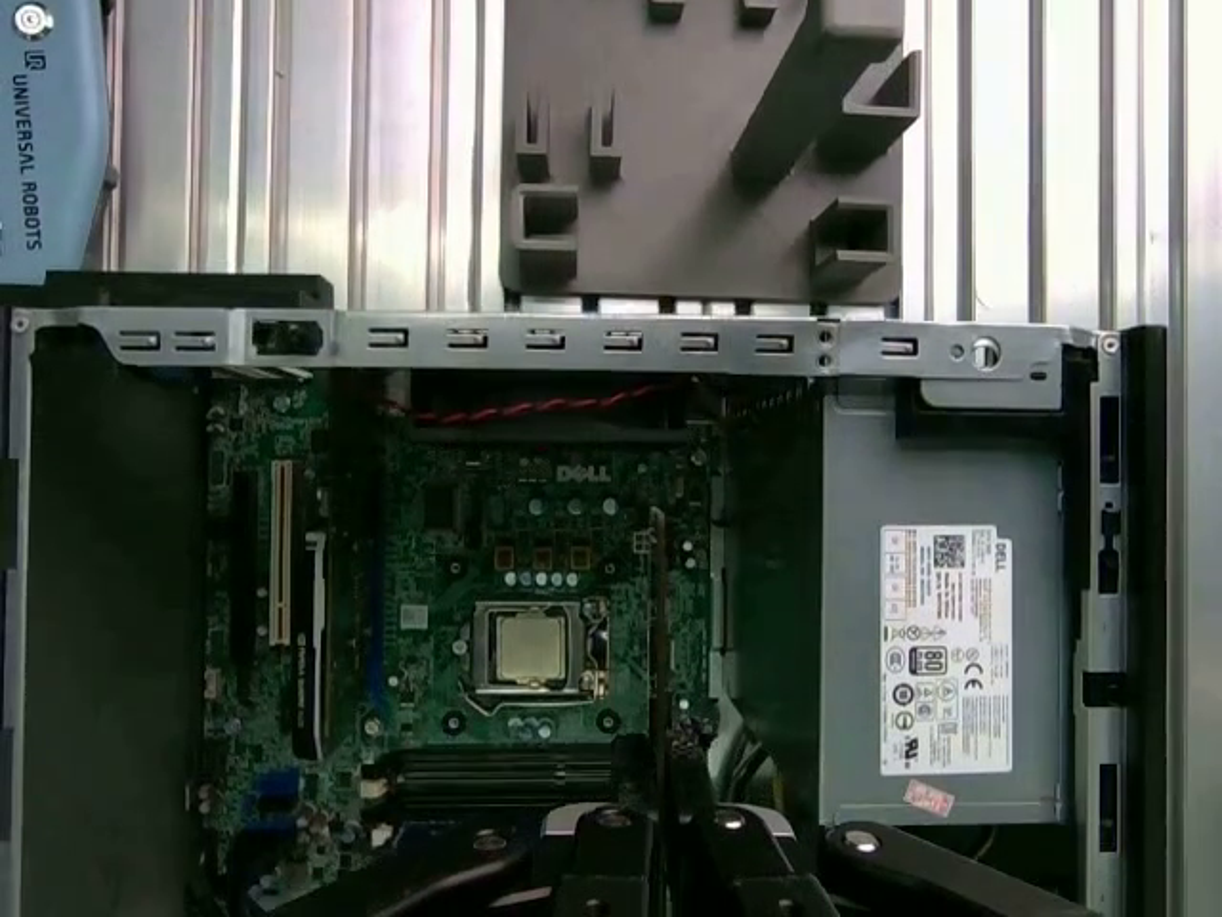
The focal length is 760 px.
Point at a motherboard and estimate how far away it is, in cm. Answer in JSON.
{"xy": [434, 610], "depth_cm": 36.6}
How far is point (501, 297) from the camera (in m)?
0.38
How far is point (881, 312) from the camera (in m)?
0.39
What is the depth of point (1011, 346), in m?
0.22
